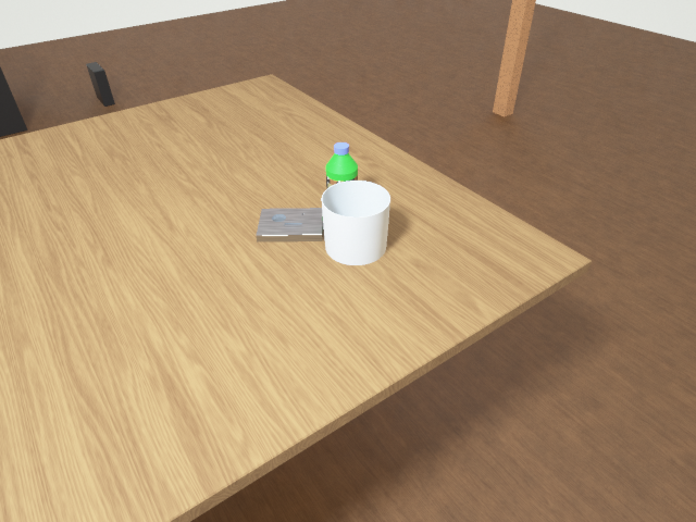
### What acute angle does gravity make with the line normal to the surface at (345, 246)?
88 deg

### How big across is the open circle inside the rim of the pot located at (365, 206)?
12.5 cm

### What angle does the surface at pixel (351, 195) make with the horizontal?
89 deg

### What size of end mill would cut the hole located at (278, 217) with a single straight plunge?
3.0 cm

